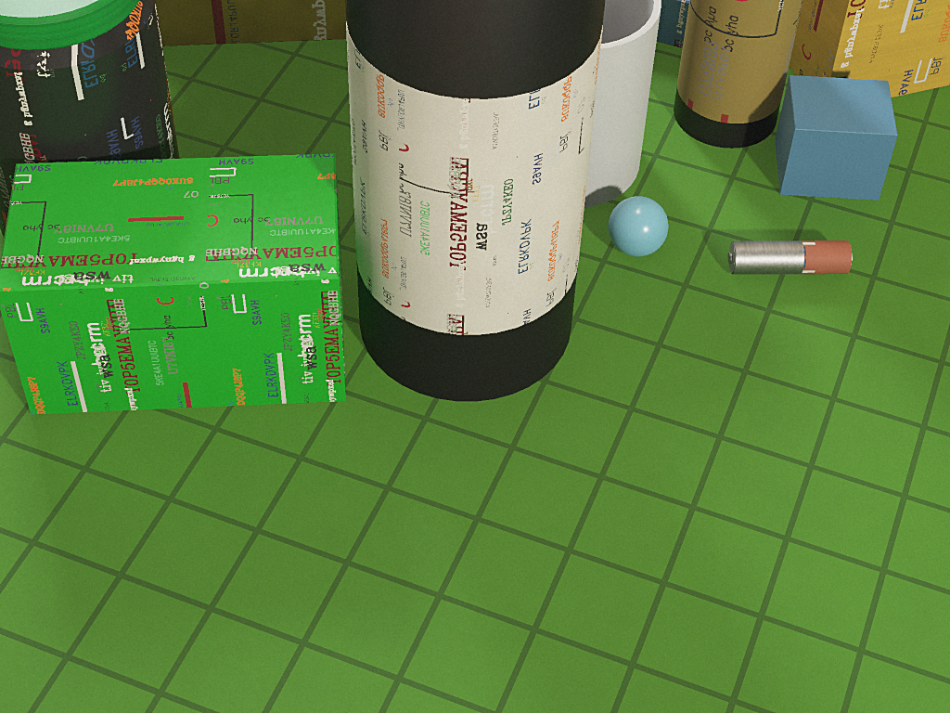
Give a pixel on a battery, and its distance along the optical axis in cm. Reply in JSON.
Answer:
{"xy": [789, 257], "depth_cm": 68.3}

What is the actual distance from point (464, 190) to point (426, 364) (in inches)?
3.79

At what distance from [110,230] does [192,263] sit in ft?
0.118

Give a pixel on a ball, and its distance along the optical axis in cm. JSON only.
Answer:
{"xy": [638, 226], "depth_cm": 67.9}

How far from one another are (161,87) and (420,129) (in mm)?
153

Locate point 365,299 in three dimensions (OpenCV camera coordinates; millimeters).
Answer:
(-43, -22, 634)

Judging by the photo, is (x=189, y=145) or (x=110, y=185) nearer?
(x=110, y=185)

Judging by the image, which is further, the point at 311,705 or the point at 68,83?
the point at 68,83

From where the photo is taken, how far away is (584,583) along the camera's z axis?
58.8cm

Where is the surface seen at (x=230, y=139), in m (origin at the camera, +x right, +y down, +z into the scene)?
(-0.112, -0.099, 0.741)

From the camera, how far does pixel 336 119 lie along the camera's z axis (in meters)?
0.752

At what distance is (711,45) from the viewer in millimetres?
708

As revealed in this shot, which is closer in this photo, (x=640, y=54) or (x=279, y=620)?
(x=279, y=620)

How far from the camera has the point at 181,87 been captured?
0.764 metres

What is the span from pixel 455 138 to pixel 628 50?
147 mm

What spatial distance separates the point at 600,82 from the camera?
66.4 cm

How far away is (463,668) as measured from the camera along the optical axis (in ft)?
1.850

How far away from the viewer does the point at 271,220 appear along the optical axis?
606 millimetres

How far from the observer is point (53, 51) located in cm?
59.6
